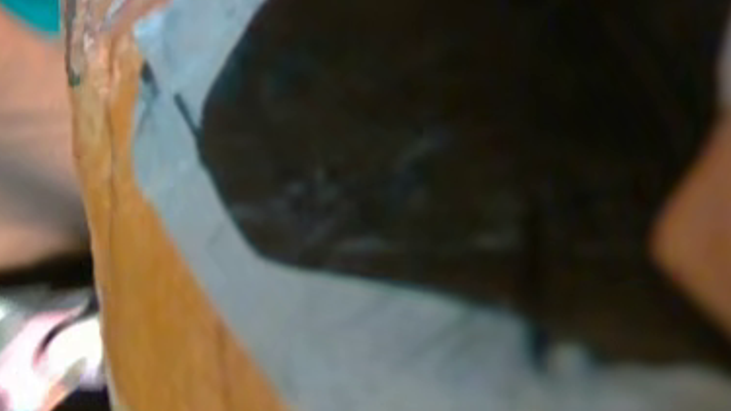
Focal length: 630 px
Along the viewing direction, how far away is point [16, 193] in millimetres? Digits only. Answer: 358
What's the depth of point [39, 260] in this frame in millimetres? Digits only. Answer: 457
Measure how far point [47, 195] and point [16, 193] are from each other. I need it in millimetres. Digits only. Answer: 23
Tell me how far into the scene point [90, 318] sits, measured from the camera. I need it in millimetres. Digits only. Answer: 463
